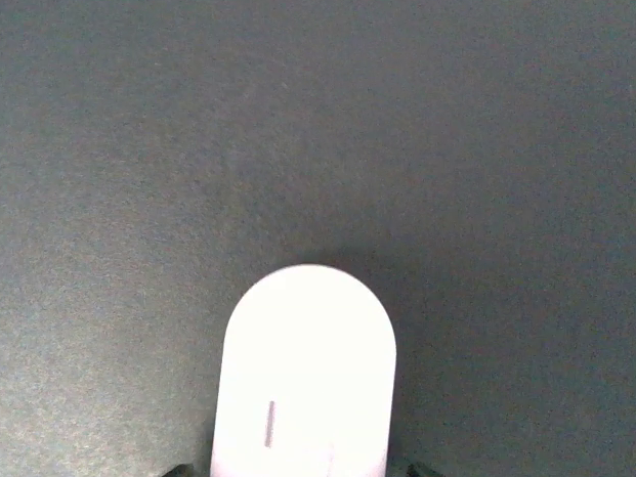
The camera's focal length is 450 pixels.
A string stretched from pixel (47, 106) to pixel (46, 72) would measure 1.0 centimeters.
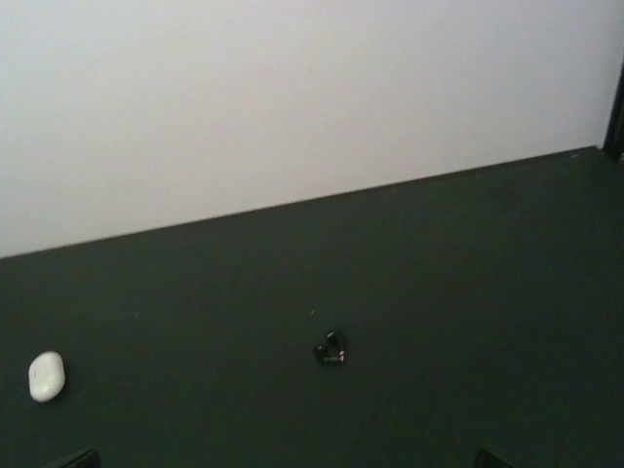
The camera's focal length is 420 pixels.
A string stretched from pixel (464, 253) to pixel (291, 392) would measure 25.9 centimeters.
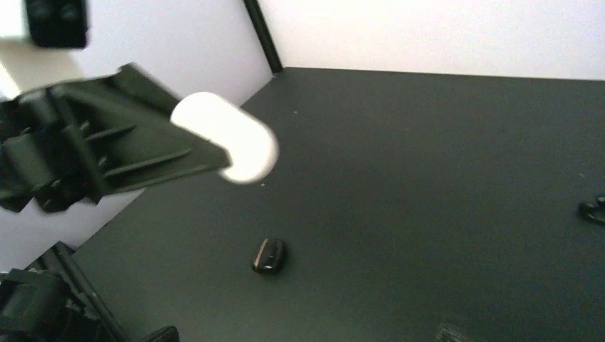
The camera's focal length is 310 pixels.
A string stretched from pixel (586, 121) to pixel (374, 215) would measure 33.6 centimeters.
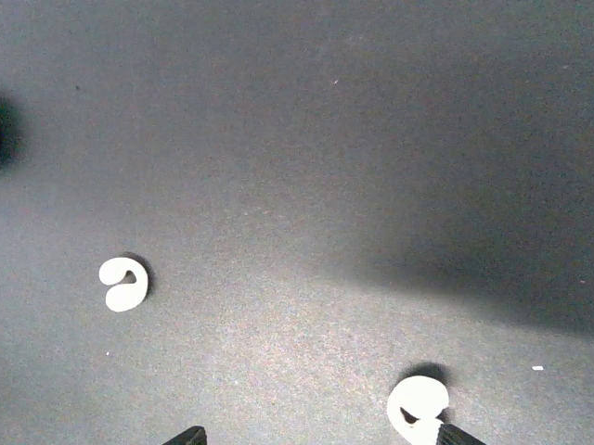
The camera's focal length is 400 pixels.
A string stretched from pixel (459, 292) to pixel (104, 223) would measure 18.3 centimeters.
